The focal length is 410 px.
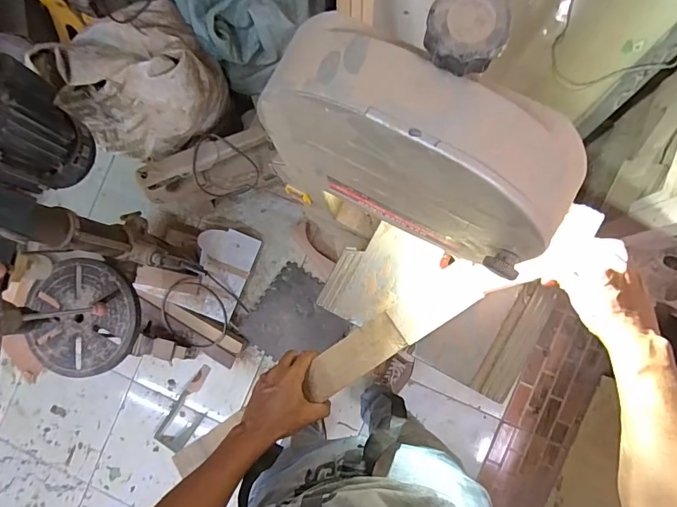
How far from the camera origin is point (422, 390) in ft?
4.19

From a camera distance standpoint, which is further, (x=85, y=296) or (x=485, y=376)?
(x=85, y=296)

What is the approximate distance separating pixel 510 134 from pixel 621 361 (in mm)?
347

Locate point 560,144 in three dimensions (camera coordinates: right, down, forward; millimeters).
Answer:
(138, -66, 260)

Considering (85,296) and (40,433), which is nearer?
(85,296)

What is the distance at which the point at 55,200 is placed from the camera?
58.61 inches

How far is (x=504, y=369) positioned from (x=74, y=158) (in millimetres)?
793

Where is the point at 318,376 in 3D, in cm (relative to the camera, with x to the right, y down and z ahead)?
(-2.9, 17.8, 56.3)

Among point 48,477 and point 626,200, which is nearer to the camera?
point 626,200

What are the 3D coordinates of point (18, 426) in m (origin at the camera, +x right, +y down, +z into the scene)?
(-1.098, 0.596, 1.332)

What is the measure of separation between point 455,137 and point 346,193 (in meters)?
0.21

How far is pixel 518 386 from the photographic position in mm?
1261

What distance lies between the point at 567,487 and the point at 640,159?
94.5cm

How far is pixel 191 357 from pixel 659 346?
4.126ft

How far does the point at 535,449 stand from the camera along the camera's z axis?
1.22 metres

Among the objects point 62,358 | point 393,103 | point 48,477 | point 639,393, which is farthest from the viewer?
point 48,477

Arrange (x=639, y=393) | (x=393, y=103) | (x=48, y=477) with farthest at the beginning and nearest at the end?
1. (x=48, y=477)
2. (x=639, y=393)
3. (x=393, y=103)

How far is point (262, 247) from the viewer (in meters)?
1.40

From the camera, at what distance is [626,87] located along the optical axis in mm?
963

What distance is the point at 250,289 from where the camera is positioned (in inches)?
53.98

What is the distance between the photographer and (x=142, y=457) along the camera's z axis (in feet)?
4.27

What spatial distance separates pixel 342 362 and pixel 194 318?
0.87m

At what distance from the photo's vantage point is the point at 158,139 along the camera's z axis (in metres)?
1.19
